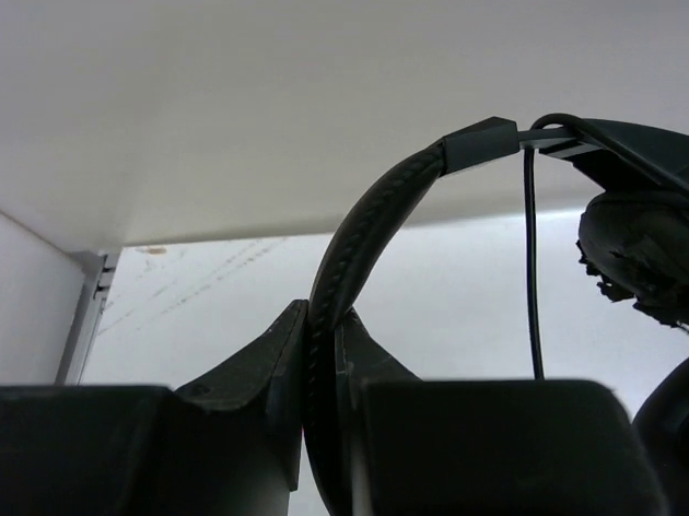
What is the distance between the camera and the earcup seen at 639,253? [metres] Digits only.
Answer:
0.144
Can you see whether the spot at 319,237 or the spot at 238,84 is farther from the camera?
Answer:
spot at 319,237
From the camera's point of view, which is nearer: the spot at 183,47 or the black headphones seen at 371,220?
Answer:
black headphones seen at 371,220
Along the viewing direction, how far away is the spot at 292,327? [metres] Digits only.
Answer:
0.110
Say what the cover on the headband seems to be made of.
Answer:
Black leather or faux leather
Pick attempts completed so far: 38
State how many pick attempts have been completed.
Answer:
38 pick attempts
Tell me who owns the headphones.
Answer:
I can't tell from the photo who owns them.
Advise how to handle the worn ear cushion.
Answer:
Gently, without rubbing the flaking edge
